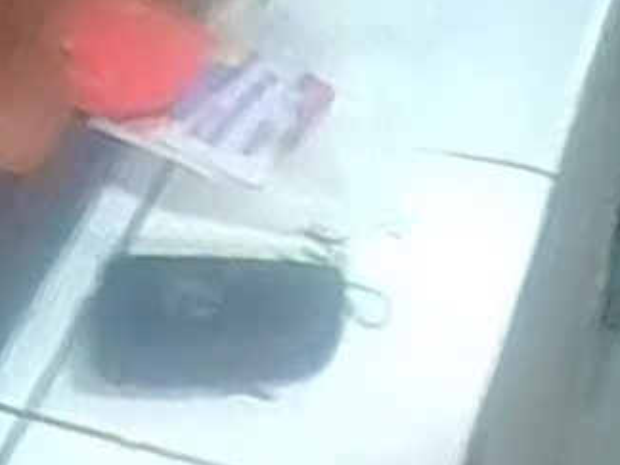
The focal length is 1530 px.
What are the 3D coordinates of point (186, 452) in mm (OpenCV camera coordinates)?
(-30, 53, 373)

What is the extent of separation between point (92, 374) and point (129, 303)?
20 mm

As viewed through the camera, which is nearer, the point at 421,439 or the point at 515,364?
the point at 421,439

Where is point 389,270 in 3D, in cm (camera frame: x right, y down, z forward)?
(2.1, 1.0, 40.5)

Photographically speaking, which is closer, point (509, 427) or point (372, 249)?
point (372, 249)

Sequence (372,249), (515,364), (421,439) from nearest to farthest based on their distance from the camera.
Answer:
(421,439), (372,249), (515,364)

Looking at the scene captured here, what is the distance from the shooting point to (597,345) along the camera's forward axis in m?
1.212

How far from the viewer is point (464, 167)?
42.6 cm

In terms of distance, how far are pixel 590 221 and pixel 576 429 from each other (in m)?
0.180

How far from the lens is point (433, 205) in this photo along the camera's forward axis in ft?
1.366

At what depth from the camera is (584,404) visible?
1227mm

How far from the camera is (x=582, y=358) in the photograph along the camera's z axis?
3.974 feet

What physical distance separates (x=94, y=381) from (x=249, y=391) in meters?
0.039

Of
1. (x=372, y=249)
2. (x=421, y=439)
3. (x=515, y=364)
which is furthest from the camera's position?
(x=515, y=364)

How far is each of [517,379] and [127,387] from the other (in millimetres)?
850

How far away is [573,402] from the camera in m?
1.219

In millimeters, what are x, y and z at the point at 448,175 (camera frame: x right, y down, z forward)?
(38, -16, 424)

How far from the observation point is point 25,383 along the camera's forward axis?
38.1cm

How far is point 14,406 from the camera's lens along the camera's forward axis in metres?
0.380

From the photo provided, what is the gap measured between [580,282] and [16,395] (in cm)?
85.3

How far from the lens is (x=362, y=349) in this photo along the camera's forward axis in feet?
1.272

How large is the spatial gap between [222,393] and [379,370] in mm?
39

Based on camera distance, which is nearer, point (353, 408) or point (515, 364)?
point (353, 408)
